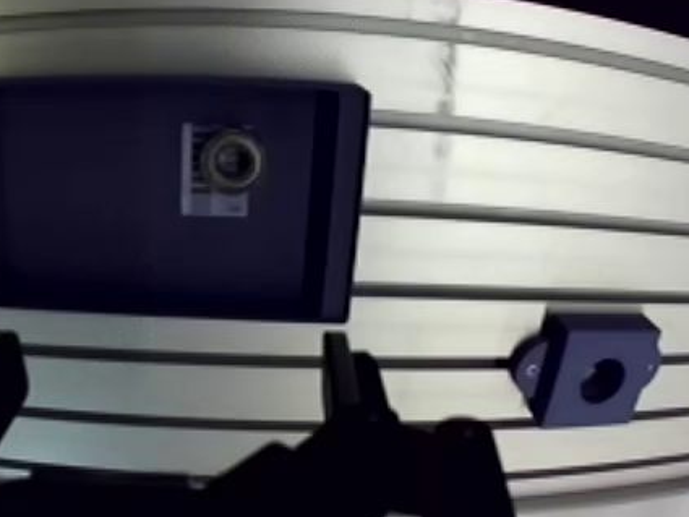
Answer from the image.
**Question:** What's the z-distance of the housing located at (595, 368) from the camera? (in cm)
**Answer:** 40.4 cm.

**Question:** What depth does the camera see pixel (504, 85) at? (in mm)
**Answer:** 328 mm.

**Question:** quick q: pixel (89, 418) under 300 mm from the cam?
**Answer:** No.

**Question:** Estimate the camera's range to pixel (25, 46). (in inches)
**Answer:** 11.3 in.

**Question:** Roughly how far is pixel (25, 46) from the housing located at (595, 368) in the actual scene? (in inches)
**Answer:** 16.2 in.

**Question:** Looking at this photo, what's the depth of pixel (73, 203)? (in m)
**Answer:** 0.318 m.

